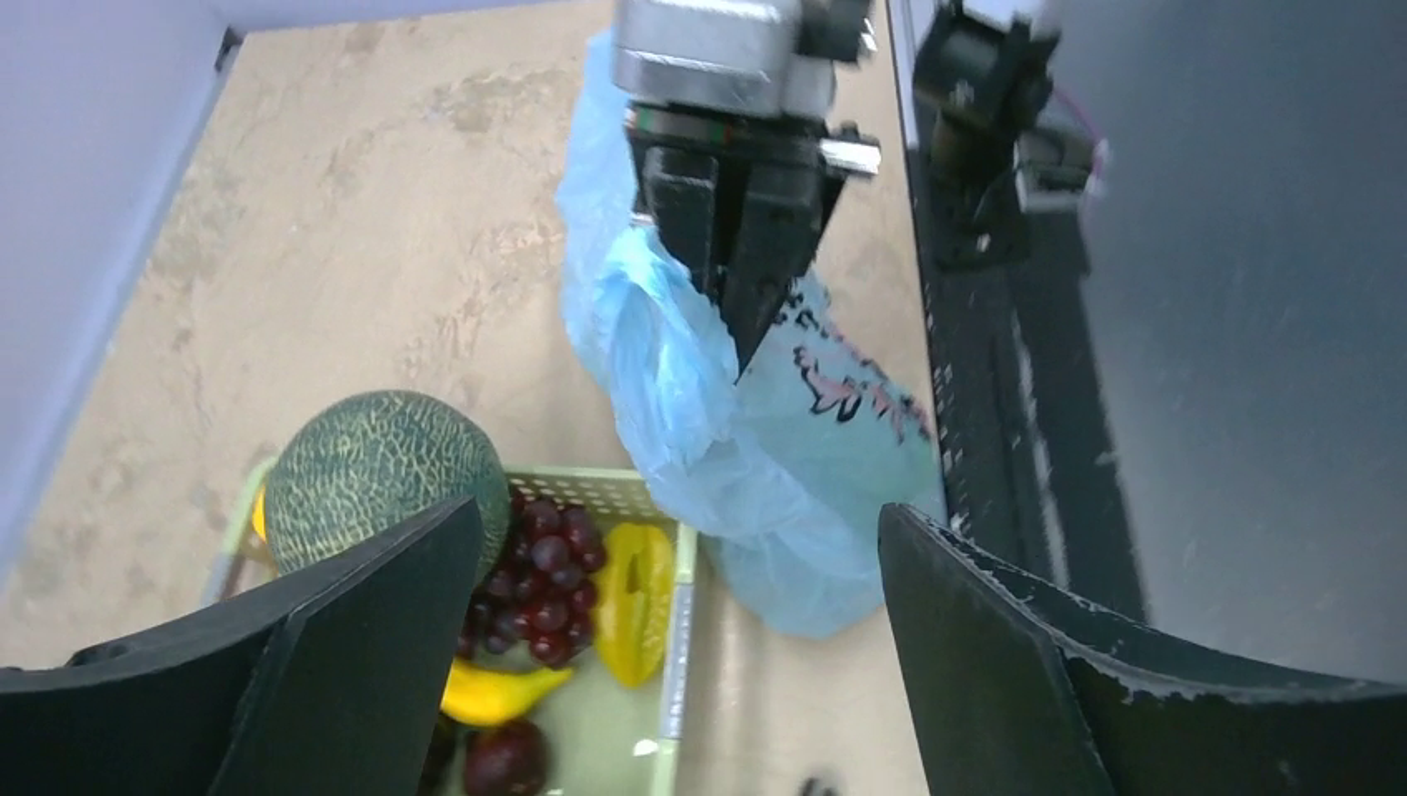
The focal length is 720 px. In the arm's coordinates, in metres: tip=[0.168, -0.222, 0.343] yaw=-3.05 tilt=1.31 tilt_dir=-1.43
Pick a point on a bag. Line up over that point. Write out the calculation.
Bag: pixel (774, 455)
Going straight down, the gripper lands at: (800, 678)
Offset right in the image ≈ 0.008 m, ignoring height (the point only appears left of the landing spot because of the viewpoint)
Offset up in the image ≈ 0.072 m
Image right, in the arm's axes = (cos(yaw), sin(yaw)) = (cos(-3.05), sin(-3.05)) = (-0.996, -0.091)
Image up, in the arm's axes = (-sin(yaw), cos(yaw)) = (0.091, -0.996)
Move = offset right × image right + offset up × image up = 0.008 × (-0.996, -0.091) + 0.072 × (0.091, -0.996) = (-0.001, -0.072) m
New position = tip + move = (0.168, -0.222) + (-0.001, -0.072) = (0.167, -0.294) m
Length of the move = √((-0.001)² + (-0.072)²) = 0.072 m
Already lined up (within 0.02 m)? 0.072 ≥ 0.02, so no
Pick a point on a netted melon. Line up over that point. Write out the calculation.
Netted melon: pixel (389, 455)
Going straight down, the gripper lands at: (800, 678)
Offset right in the image ≈ -0.172 m
Offset up in the image ≈ 0.083 m
Image right, in the arm's axes = (cos(yaw), sin(yaw)) = (cos(-3.05), sin(-3.05)) = (-0.996, -0.091)
Image up, in the arm's axes = (-sin(yaw), cos(yaw)) = (0.091, -0.996)
Move = offset right × image right + offset up × image up = -0.172 × (-0.996, -0.091) + 0.083 × (0.091, -0.996) = (0.179, -0.067) m
New position = tip + move = (0.168, -0.222) + (0.179, -0.067) = (0.347, -0.289) m
Length of the move = √(0.179² + (-0.067)²) = 0.191 m
Already lined up (within 0.02 m)? 0.191 ≥ 0.02, so no
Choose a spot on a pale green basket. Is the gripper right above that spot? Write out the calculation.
Pale green basket: pixel (608, 490)
Going straight down, the gripper lands at: (800, 678)
Offset right in the image ≈ -0.107 m
Offset up in the image ≈ 0.105 m
Image right, in the arm's axes = (cos(yaw), sin(yaw)) = (cos(-3.05), sin(-3.05)) = (-0.996, -0.091)
Image up, in the arm's axes = (-sin(yaw), cos(yaw)) = (0.091, -0.996)
Move = offset right × image right + offset up × image up = -0.107 × (-0.996, -0.091) + 0.105 × (0.091, -0.996) = (0.116, -0.095) m
New position = tip + move = (0.168, -0.222) + (0.116, -0.095) = (0.284, -0.317) m
Length of the move = √(0.116² + (-0.095)²) = 0.150 m
Lined up (within 0.02 m)? 0.150 ≥ 0.02, so no
